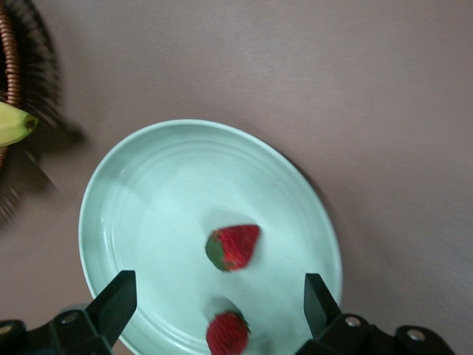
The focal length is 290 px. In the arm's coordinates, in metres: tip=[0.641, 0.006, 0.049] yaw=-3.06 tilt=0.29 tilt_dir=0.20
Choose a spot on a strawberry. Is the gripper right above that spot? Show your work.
Strawberry: at (230, 245)
Going straight down, the gripper lands at: (232, 272)
Gap right in the picture: about -0.001 m
Gap up in the picture: about 0.017 m
Picture right, in the arm's axes = (cos(yaw), sin(yaw)) = (cos(-3.06), sin(-3.06)) = (-0.997, -0.082)
Picture up, in the arm's axes = (-sin(yaw), cos(yaw)) = (0.082, -0.997)
Move = gap right * picture right + gap up * picture up = -0.001 * (-0.997, -0.082) + 0.017 * (0.082, -0.997) = (0.002, -0.017) m
Target = tip + move = (0.641, 0.006) + (0.002, -0.017) = (0.643, -0.011) m
Length of the move = sqrt(0.002^2 + (-0.017)^2) = 0.017 m
Lined up (within 0.02 m)? 0.017 < 0.02, so yes
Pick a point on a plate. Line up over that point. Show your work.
Plate: at (182, 179)
Going straight down, the gripper lands at: (232, 272)
Gap right in the picture: about -0.046 m
Gap up in the picture: about 0.057 m
Picture right, in the arm's axes = (cos(yaw), sin(yaw)) = (cos(-3.06), sin(-3.06)) = (-0.997, -0.082)
Picture up, in the arm's axes = (-sin(yaw), cos(yaw)) = (0.082, -0.997)
Move = gap right * picture right + gap up * picture up = -0.046 * (-0.997, -0.082) + 0.057 * (0.082, -0.997) = (0.051, -0.053) m
Target = tip + move = (0.641, 0.006) + (0.051, -0.053) = (0.692, -0.047) m
Length of the move = sqrt(0.051^2 + (-0.053)^2) = 0.074 m
Lined up before moving (within 0.02 m)? 0.074 >= 0.02, so no
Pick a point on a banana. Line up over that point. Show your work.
Banana: at (18, 123)
Going straight down, the gripper lands at: (232, 272)
Gap right in the picture: about -0.145 m
Gap up in the picture: about 0.099 m
Picture right, in the arm's axes = (cos(yaw), sin(yaw)) = (cos(-3.06), sin(-3.06)) = (-0.997, -0.082)
Picture up, in the arm's axes = (-sin(yaw), cos(yaw)) = (0.082, -0.997)
Move = gap right * picture right + gap up * picture up = -0.145 * (-0.997, -0.082) + 0.099 * (0.082, -0.997) = (0.153, -0.087) m
Target = tip + move = (0.641, 0.006) + (0.153, -0.087) = (0.794, -0.081) m
Length of the move = sqrt(0.153^2 + (-0.087)^2) = 0.176 m
Lined up before moving (within 0.02 m)? 0.176 >= 0.02, so no
